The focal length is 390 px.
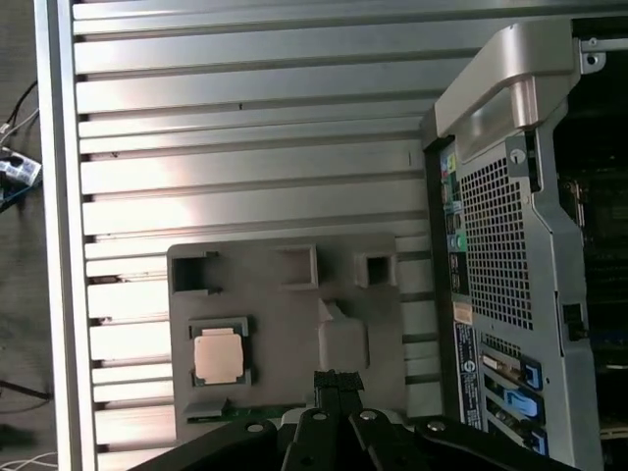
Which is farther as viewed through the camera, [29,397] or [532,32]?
[29,397]

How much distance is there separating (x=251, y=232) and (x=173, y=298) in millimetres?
96

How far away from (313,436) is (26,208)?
1393 mm

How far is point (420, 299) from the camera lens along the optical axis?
0.375 metres

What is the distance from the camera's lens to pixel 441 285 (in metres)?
0.358

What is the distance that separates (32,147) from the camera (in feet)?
3.878

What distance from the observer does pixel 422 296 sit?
1.229 feet

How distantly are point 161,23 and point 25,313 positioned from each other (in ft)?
3.799

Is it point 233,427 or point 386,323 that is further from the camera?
point 386,323

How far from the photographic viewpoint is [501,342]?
0.274m

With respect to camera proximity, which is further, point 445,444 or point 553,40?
point 553,40

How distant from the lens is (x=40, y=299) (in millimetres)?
1168

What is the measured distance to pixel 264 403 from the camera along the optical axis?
1.184ft

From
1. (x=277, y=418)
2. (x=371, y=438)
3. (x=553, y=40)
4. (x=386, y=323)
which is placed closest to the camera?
(x=371, y=438)

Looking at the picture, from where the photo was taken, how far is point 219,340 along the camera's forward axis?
34.7 centimetres

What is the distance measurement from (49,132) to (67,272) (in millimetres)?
135

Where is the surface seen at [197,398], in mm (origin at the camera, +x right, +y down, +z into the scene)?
(-108, 147, 357)

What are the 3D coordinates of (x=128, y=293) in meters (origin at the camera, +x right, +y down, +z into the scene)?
(-0.177, 0.051, 0.367)

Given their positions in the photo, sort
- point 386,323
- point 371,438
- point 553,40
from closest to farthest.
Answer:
point 371,438, point 553,40, point 386,323

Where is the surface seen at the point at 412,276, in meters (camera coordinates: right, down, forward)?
(0.095, 0.035, 0.375)

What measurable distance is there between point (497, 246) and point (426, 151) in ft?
0.421

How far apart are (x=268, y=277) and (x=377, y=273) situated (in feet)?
0.332

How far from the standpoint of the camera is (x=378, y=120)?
1.246 feet
